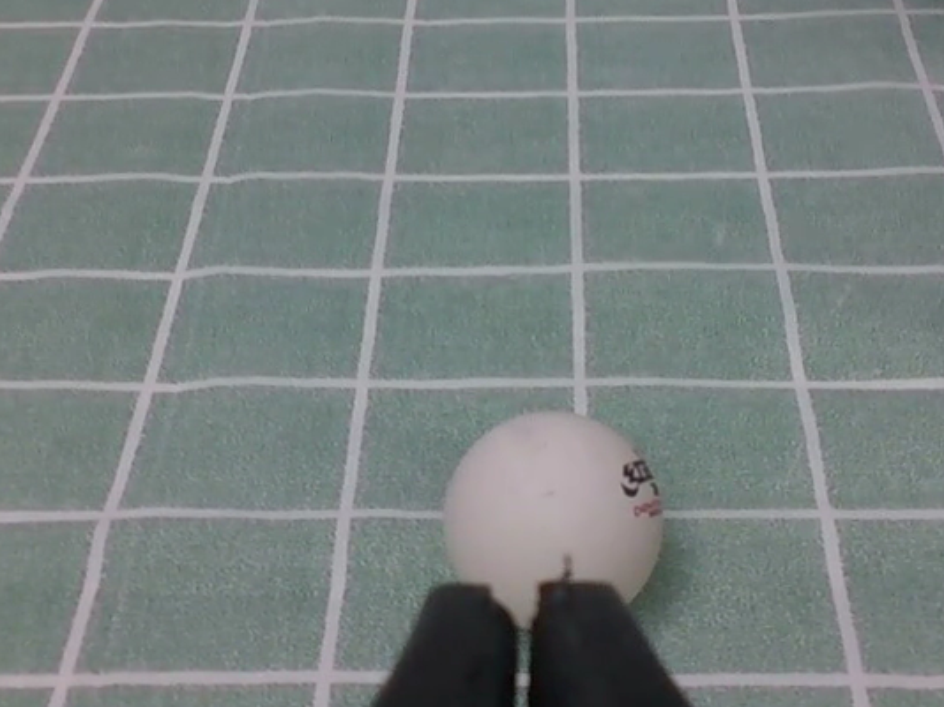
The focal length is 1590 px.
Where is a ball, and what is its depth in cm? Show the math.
Pixel: (554, 509)
Endpoints: (446, 541), (656, 485)
Size in the image = √((656 − 446)² + (541 − 485)²) = 217 px
True size ≈ 3.8 cm
Distance from the camera = focal length × true size / size in the image = 1590 × 3.8 / 217 = 27.8 cm
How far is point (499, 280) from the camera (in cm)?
35.9
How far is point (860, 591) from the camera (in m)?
0.287
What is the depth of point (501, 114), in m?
0.411
